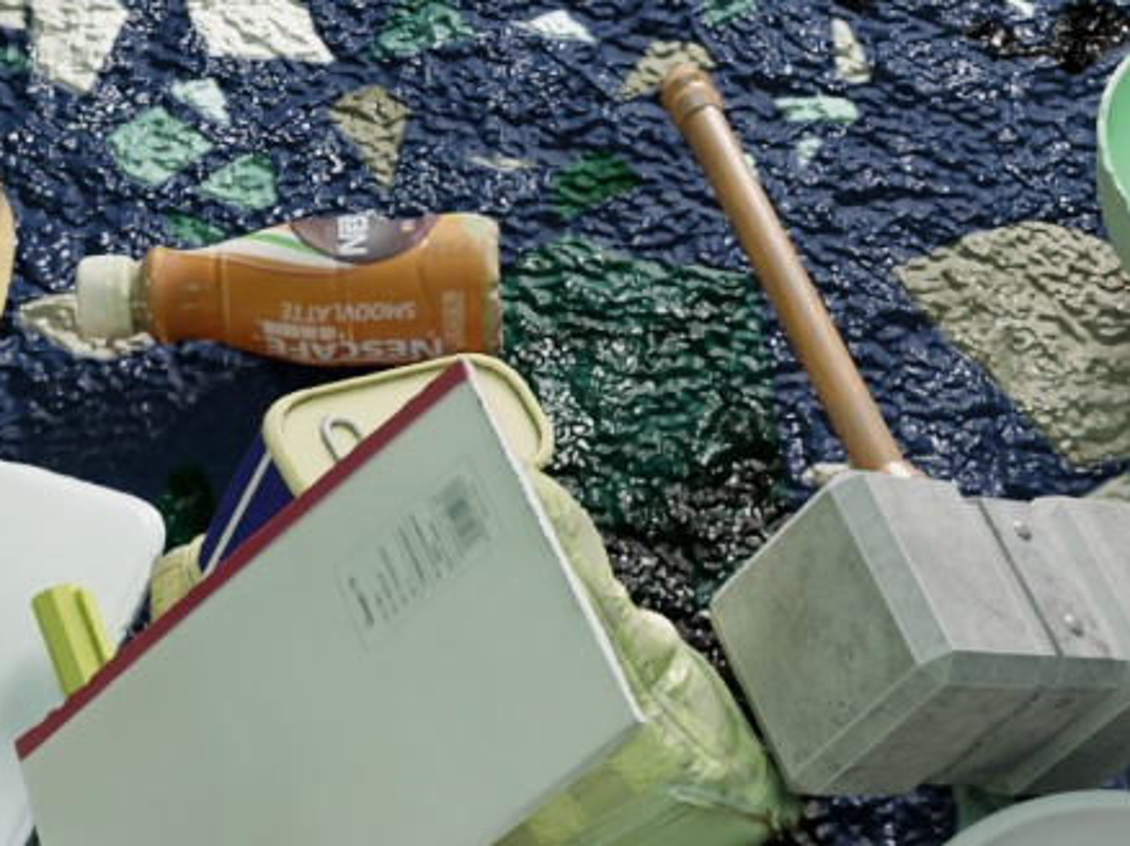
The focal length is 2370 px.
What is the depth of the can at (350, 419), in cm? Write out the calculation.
Edge pixels: (196, 544), (553, 432)
Actual span ≈ 13.5 cm
Span in pixels = √((553 − 196)² + (544 − 432)²) = 374 px
Distance from the camera = focal length × actual span ÷ span in pixels = 2370 × 13.5 ÷ 374 = 85.5 cm
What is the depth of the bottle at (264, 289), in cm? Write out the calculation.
Edge pixels: (29, 310), (499, 310)
Actual span ≈ 18.7 cm
Span in pixels = 499 − 29 = 470 px
Distance from the camera = focal length × actual span ÷ span in pixels = 2370 × 18.7 ÷ 470 = 94.3 cm
